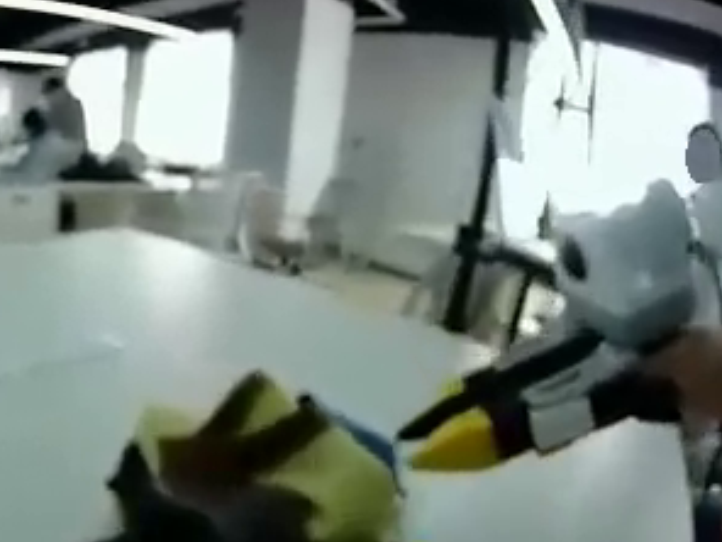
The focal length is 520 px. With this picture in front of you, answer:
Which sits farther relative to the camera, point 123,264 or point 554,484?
point 123,264

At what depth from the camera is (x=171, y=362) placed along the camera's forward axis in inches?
18.51

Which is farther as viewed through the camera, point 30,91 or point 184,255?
point 30,91

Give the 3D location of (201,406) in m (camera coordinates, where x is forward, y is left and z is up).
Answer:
(0.397, 0.128, -0.110)

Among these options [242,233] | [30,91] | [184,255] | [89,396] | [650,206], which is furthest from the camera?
[30,91]

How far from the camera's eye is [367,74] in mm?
5188

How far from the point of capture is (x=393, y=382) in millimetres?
543

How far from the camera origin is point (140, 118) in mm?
5418

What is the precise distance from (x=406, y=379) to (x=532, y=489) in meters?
0.21

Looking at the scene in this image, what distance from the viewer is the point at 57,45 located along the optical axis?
214.54 inches

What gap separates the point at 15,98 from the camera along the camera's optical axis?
15.931 ft

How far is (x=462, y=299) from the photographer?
40.69 inches

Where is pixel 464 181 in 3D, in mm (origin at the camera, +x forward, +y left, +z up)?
(4828, -1003, 849)

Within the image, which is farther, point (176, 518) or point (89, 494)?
point (89, 494)

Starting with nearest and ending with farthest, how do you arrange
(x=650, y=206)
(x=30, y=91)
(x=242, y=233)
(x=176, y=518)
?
(x=176, y=518) < (x=650, y=206) < (x=242, y=233) < (x=30, y=91)

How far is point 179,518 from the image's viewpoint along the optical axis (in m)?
0.18

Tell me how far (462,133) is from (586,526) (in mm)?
4796

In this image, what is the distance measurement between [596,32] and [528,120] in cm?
113.7

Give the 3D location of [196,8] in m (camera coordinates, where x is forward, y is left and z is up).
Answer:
(5.020, 1.578, 2.960)

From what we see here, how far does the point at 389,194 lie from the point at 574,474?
4798 mm

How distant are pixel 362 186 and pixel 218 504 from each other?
5140 mm

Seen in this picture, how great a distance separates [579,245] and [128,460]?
0.875 ft

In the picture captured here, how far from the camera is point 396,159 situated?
5.09 m
